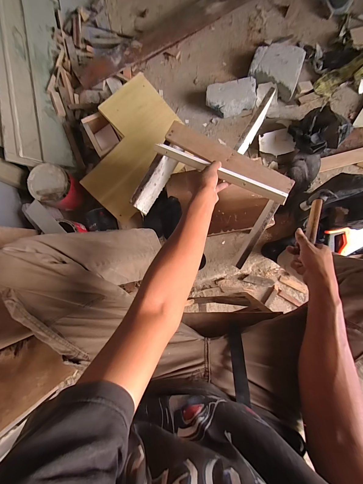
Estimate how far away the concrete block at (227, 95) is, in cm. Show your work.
Edge pixels: (205, 97), (256, 97)
Actual span ≈ 21.5 cm
Apparent span = 256 − 205 = 51 px
Focal length ≈ 220 px
Distance = focal length × actual span / apparent span = 220 × 21.5 / 51 = 92.7 cm
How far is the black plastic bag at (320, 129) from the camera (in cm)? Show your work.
Edge pixels: (295, 148), (343, 116)
Actual span ≈ 21.7 cm
Apparent span = √((343 − 295)² + (148 − 116)²) = 58 px
Distance = focal length × actual span / apparent span = 220 × 21.7 / 58 = 82.3 cm
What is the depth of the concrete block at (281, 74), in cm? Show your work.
Edge pixels: (302, 48), (282, 100)
Actual span ≈ 23.7 cm
Apparent span = √((302 − 282)² + (100 − 48)²) = 56 px
Distance = focal length × actual span / apparent span = 220 × 23.7 / 56 = 93.1 cm
